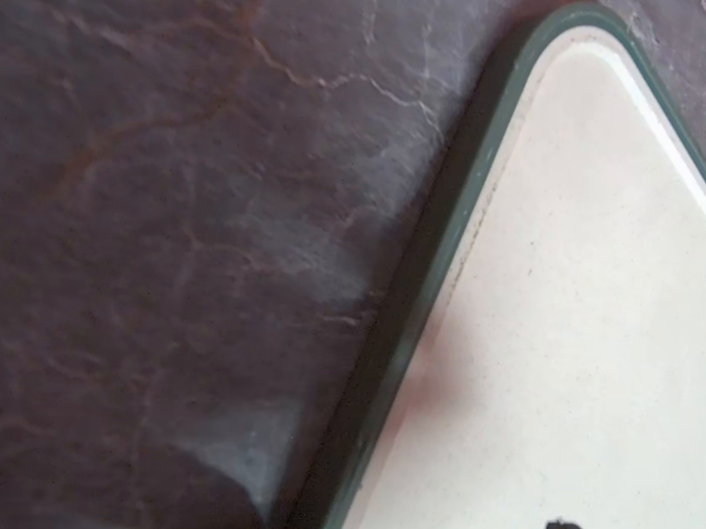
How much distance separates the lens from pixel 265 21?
0.091m

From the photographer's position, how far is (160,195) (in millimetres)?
86

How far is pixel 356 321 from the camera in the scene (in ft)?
0.351

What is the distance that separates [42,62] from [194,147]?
0.073 feet

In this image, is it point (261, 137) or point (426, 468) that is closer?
point (261, 137)

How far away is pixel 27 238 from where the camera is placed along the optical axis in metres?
0.077

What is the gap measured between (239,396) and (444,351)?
0.149 ft

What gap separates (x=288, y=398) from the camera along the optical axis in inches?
3.97

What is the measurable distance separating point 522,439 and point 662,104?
106mm

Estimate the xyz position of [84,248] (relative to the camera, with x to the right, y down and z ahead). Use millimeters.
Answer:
(-40, -2, 81)

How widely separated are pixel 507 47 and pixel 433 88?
0.024m

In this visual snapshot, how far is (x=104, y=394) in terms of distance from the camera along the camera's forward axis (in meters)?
0.084

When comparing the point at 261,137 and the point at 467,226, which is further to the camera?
the point at 467,226

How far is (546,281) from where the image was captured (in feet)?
0.419

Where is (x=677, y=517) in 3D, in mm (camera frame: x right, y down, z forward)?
(123, 89, 178)

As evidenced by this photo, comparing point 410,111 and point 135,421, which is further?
point 410,111

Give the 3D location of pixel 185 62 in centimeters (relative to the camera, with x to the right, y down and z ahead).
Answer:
(-2.6, -3.1, 8.6)

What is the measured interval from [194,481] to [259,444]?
0.040ft

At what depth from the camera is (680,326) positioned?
16.8cm

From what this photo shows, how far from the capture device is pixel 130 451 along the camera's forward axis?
0.087 metres
